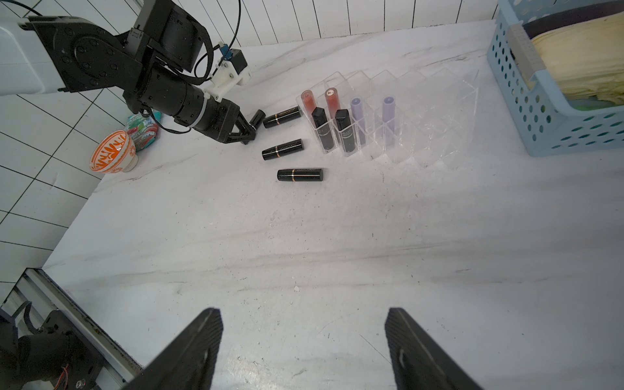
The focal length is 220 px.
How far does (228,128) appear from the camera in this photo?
0.38 m

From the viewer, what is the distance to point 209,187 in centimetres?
45.3

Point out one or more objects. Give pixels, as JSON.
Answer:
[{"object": "clear organizer", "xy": [422, 128]}]

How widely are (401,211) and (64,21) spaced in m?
0.43

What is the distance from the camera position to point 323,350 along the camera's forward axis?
271 mm

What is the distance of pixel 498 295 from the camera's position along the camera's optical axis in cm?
23.9

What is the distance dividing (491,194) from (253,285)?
1.148 feet

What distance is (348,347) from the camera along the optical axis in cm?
26.4

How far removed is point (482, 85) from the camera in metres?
0.35

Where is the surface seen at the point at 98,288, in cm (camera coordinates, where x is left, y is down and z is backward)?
(40.9, 17.4, -43.7)

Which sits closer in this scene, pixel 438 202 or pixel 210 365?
pixel 210 365

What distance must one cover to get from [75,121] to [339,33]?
0.71 metres

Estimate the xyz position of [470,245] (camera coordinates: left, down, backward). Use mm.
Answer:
(-206, 58, -266)

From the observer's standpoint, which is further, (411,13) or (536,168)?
(411,13)

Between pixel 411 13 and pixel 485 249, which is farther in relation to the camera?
pixel 411 13

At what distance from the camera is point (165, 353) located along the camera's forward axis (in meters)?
0.07

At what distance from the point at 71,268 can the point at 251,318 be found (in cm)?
47.9

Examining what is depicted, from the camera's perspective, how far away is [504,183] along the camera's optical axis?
281mm
